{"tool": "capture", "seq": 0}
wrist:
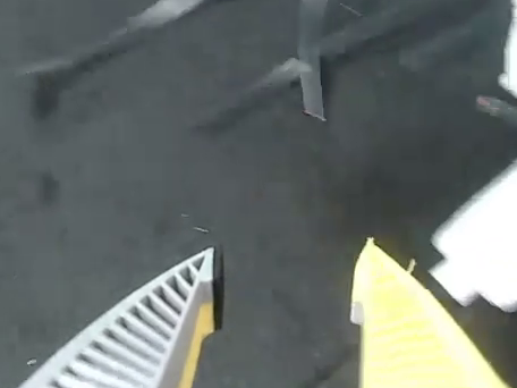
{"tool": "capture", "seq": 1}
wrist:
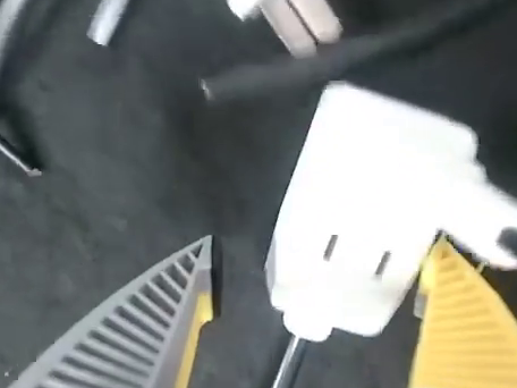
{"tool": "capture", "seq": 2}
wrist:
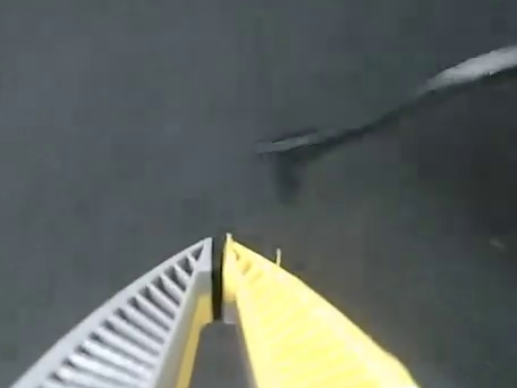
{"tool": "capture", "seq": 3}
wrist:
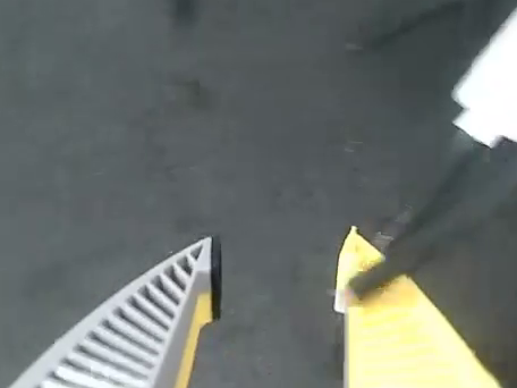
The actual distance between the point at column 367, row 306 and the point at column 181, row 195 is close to 0.163m.
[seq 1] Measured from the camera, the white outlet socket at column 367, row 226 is 0.115m away.
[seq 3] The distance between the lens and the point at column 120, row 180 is 0.264m.
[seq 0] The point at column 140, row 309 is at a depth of 0.102m.
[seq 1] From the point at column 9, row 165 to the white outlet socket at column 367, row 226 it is 0.101m.
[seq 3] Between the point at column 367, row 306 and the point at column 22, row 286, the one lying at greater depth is the point at column 22, row 286.
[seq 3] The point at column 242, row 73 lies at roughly 0.243m from the camera.
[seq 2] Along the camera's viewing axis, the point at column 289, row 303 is 0.111m out.
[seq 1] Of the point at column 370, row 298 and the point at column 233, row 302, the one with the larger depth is the point at column 233, row 302.
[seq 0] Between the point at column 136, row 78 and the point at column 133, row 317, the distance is 0.137m.
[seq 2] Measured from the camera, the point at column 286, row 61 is 0.226m away.
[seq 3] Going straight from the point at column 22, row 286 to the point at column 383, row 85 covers 0.218m.
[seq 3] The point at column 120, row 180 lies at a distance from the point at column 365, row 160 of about 0.124m.
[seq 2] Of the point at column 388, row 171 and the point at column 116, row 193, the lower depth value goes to the point at column 388, row 171.
